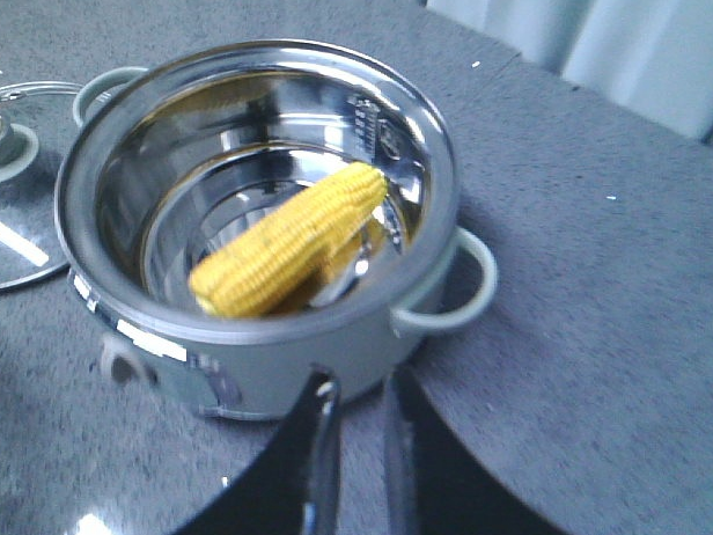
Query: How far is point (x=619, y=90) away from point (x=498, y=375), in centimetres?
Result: around 32.5 cm
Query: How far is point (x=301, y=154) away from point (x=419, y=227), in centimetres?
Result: around 15.5 cm
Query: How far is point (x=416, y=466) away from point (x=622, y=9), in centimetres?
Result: around 54.4 cm
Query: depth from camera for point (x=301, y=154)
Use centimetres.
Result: around 44.4 cm
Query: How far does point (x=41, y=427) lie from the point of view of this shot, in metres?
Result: around 0.394 m
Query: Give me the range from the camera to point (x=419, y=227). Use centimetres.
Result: around 32.9 cm
